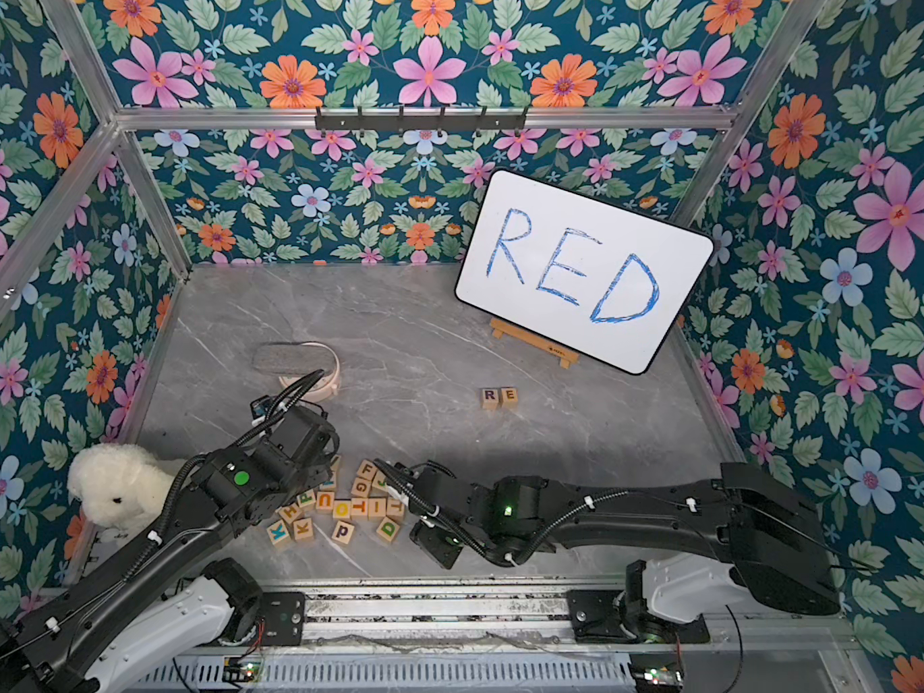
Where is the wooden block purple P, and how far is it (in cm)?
(342, 533), 81.0 cm
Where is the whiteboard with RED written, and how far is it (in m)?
(609, 284), 0.936 m
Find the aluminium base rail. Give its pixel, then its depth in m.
(373, 617), 0.764 m
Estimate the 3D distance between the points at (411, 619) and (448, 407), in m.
0.369
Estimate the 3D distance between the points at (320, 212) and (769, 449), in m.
1.018
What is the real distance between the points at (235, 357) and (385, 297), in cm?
36.2
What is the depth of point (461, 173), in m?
1.073
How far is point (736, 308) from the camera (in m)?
0.987
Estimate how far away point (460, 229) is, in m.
1.187
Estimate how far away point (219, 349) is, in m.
1.080
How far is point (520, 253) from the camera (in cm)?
99.0
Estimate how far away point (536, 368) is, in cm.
105.0
